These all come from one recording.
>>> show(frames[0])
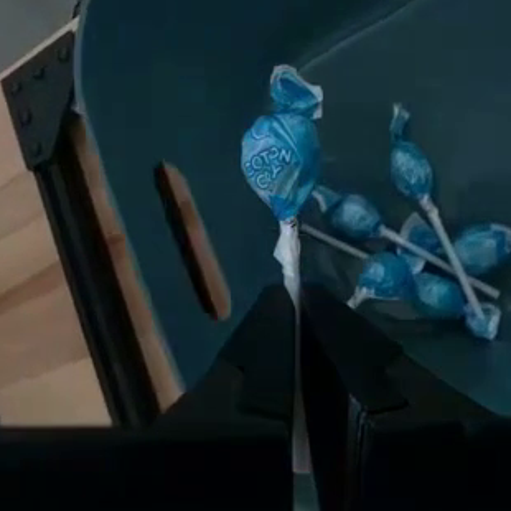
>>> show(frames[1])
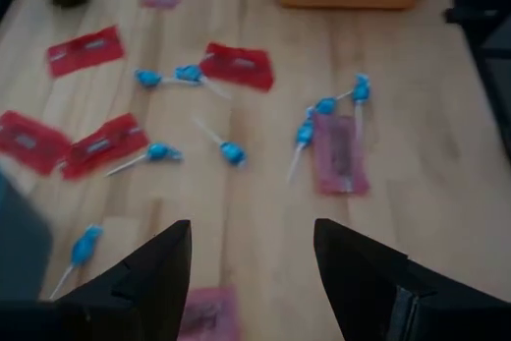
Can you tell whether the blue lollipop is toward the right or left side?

left

